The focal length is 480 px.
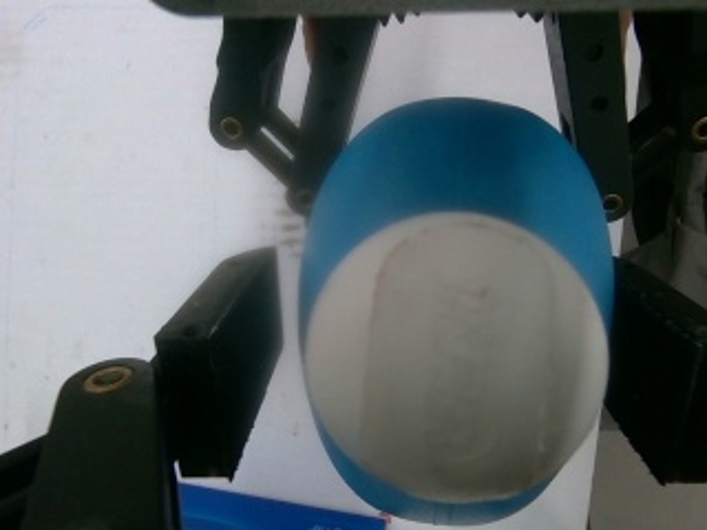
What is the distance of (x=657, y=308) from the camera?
7.4 centimetres

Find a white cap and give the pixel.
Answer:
(456, 354)

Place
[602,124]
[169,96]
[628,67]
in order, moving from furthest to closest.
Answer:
[169,96] → [628,67] → [602,124]

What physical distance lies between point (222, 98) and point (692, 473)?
109 millimetres

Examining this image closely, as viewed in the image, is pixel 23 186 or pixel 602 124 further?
pixel 23 186

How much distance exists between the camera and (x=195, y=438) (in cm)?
7.7

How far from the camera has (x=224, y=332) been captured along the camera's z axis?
7.7 cm

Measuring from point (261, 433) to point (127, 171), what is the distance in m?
0.23

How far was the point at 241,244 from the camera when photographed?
1.224 feet

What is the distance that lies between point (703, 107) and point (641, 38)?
19 millimetres

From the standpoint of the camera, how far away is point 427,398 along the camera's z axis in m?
0.07

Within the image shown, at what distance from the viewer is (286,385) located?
37.1 centimetres

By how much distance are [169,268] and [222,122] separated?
30.7 cm

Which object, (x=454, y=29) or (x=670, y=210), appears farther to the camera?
(x=670, y=210)

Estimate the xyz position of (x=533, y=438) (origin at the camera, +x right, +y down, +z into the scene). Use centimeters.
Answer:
(2.6, 2.5, 6.8)

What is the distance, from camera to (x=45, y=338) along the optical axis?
40.7cm

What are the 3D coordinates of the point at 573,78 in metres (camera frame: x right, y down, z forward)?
(0.041, -0.035, 0.088)

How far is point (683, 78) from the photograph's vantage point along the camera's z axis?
0.09 m
